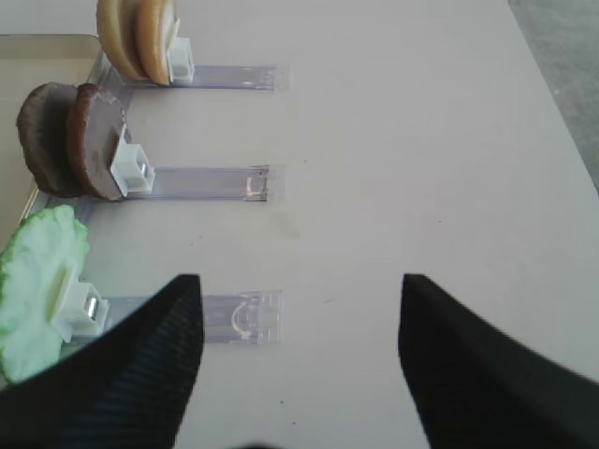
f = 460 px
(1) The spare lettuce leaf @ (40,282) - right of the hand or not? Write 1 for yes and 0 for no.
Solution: 0
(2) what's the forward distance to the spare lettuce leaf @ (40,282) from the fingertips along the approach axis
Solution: Approx. 10.6 cm
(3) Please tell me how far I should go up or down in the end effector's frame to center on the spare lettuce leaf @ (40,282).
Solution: Down by 5.5 cm
